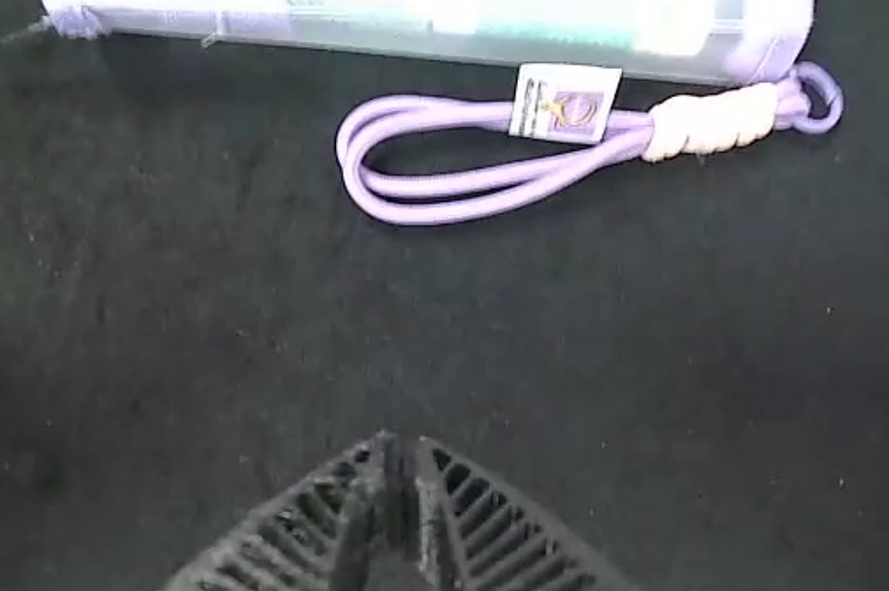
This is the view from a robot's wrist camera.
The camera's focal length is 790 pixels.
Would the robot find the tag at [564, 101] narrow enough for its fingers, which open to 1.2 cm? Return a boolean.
False
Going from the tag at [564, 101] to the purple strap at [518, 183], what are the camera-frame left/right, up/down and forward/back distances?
Left 1.3 cm, down 2.1 cm, forward 1.4 cm
